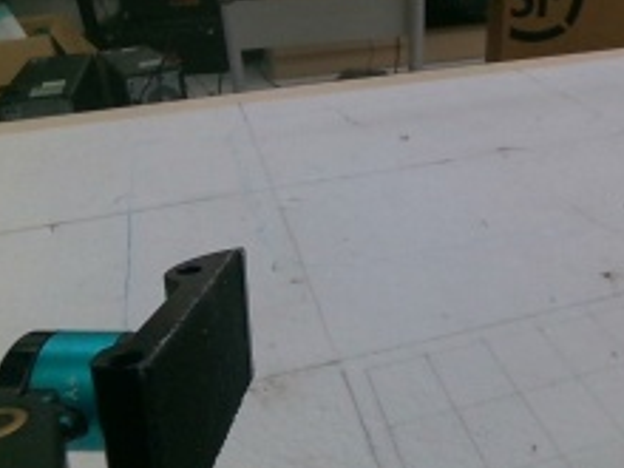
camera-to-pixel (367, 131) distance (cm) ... 35.3
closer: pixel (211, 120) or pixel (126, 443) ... pixel (126, 443)
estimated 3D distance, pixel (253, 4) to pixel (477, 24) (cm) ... 110.5
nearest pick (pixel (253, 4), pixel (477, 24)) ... pixel (253, 4)
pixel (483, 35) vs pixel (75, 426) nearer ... pixel (75, 426)
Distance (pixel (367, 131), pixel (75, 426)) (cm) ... 29.5
